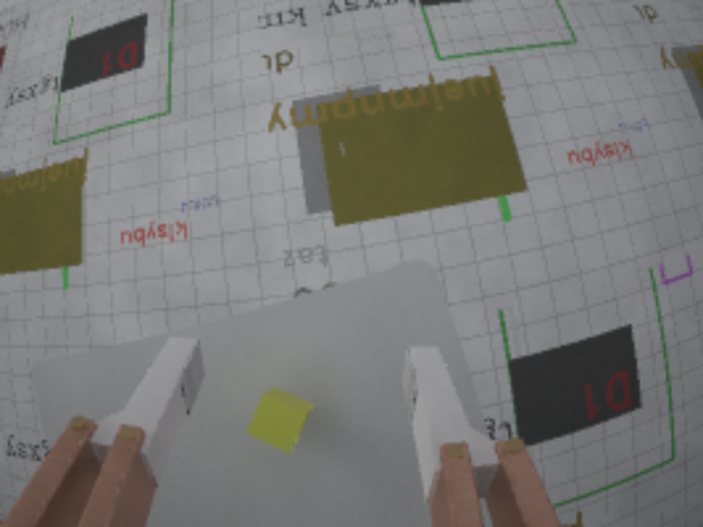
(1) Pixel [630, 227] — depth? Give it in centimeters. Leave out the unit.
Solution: 25.3
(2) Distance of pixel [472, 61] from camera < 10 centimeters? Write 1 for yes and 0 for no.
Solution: 0
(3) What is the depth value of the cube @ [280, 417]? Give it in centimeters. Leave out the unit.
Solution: 23.1
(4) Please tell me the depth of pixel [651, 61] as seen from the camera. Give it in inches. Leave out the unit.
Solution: 10.4
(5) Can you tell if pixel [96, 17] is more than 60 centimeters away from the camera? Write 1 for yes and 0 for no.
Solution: 0
